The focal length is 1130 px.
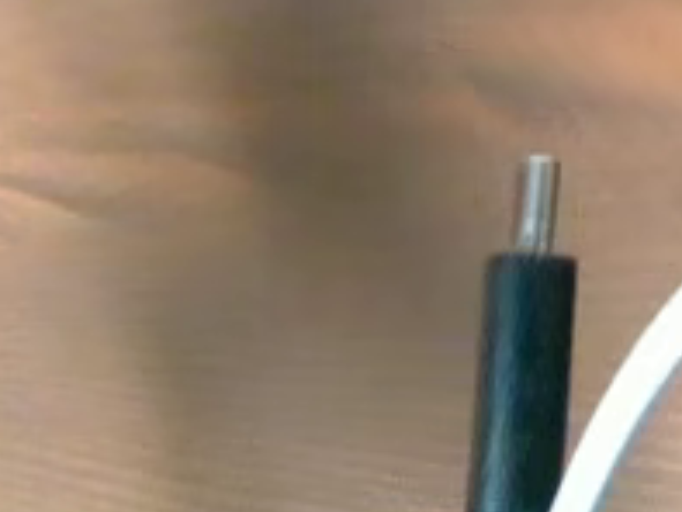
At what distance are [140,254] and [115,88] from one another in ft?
0.162

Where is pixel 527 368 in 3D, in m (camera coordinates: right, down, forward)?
(0.015, 0.009, 0.090)

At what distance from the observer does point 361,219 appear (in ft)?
0.796

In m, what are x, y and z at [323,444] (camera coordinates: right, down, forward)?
(-0.003, 0.042, 0.253)

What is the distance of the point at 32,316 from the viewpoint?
1.232 feet

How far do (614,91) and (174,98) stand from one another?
147 millimetres

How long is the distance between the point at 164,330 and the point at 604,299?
150 millimetres

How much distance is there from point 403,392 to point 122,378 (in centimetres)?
12.0

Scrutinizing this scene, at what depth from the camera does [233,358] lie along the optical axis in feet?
0.926

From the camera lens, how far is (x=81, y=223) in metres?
0.348

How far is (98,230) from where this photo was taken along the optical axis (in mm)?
338

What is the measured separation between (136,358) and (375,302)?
0.106 metres

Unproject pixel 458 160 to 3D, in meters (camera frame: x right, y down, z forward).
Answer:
(0.024, -0.019, 0.219)

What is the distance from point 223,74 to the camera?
0.937ft

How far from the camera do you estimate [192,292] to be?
0.297 m

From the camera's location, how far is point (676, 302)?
0.174 metres

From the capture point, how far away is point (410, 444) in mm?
230

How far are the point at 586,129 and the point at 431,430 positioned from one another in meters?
0.070
